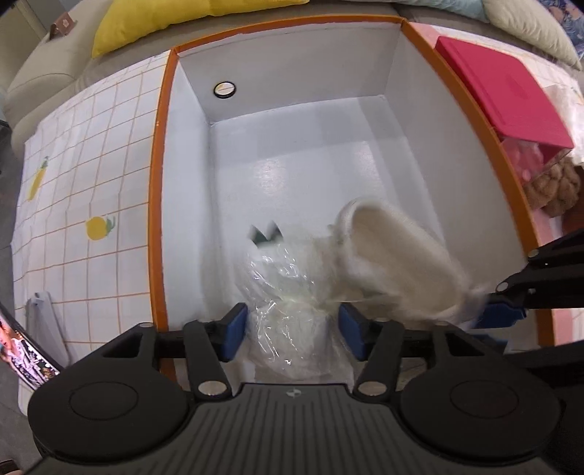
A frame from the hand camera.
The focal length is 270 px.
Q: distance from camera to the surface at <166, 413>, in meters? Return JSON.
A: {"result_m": 0.047}
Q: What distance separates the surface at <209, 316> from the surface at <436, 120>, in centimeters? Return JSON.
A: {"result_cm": 24.2}
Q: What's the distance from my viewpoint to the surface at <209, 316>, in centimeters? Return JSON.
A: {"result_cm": 18.5}
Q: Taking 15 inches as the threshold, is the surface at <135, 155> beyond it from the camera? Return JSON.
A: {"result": false}
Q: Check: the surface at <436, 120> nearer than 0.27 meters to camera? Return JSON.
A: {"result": true}
